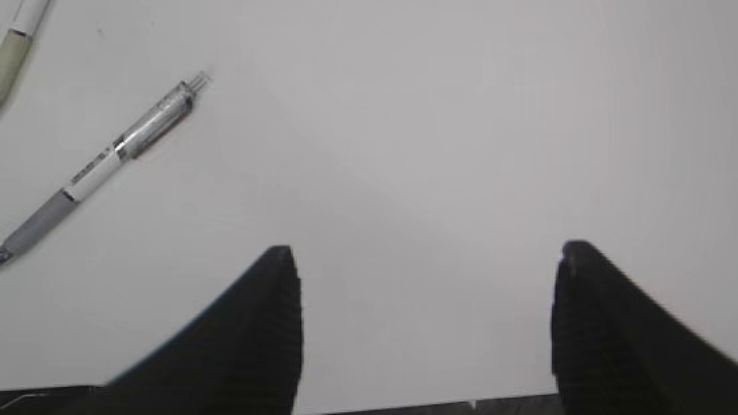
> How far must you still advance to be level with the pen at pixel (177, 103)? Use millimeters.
The along-axis distance from the fingertips to the pen at pixel (177, 103) works out to 246 mm.
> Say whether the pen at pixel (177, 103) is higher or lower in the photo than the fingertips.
The pen at pixel (177, 103) is higher in the photo.
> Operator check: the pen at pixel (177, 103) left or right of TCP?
Relative to my fingers, the pen at pixel (177, 103) is on my left.
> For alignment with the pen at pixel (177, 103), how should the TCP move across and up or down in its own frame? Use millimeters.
To center the pen at pixel (177, 103) on the tool axis, the gripper moves 134 mm to the left and 69 mm down.
